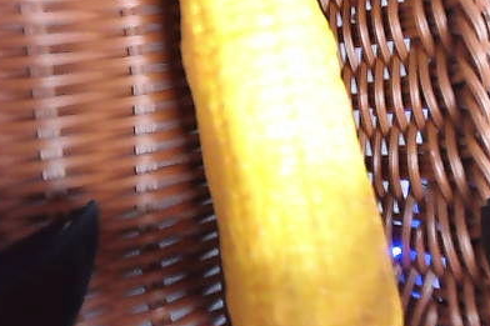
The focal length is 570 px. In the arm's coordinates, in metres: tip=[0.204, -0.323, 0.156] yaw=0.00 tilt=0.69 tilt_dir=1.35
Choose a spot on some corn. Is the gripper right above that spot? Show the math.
Corn: at (314, 305)
Spot straight below the gripper: (287, 223)
Error right in the image: about 0.007 m
Error up in the image: about -0.019 m
Image right, in the arm's axes = (cos(yaw), sin(yaw)) = (cos(0.00), sin(0.00)) = (1.000, 0.000)
Image up, in the arm's axes = (-sin(yaw), cos(yaw)) = (0.000, 1.000)
Move = error right * image right + error up * image up = 0.007 * (1.000, 0.000) + (-0.019) * (0.000, 1.000) = (0.007, -0.019) m
Target = tip + move = (0.204, -0.323) + (0.007, -0.019) = (0.211, -0.342) m
Distance to move = sqrt(0.007^2 + (-0.019)^2) = 0.02025 m
Lined up (within 0.02 m)? 0.02025 >= 0.02, so no
